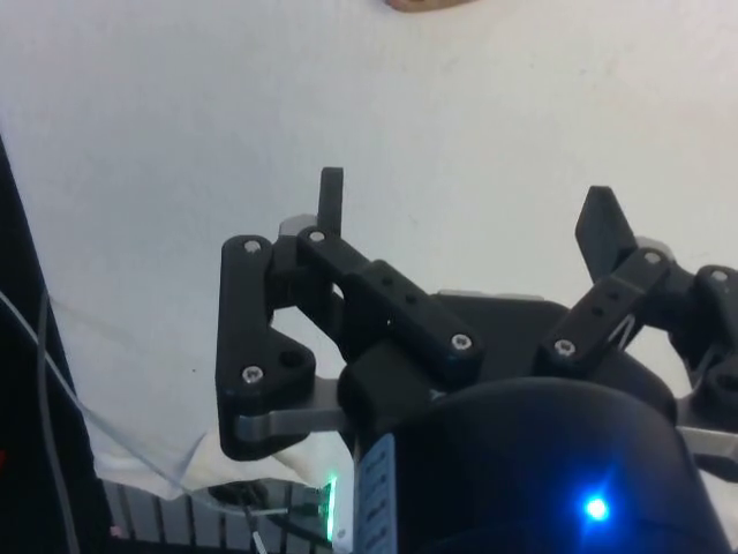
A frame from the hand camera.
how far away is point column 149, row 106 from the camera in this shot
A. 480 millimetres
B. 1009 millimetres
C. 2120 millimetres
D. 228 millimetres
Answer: A
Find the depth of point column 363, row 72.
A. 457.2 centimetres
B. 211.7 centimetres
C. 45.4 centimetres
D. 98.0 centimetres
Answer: C
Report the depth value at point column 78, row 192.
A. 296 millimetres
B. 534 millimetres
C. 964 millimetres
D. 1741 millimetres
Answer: B
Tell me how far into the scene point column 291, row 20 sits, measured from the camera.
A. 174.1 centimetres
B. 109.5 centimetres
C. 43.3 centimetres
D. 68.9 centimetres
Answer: C
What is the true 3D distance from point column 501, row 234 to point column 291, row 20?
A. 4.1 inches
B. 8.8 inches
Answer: B
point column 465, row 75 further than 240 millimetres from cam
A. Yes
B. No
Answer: A
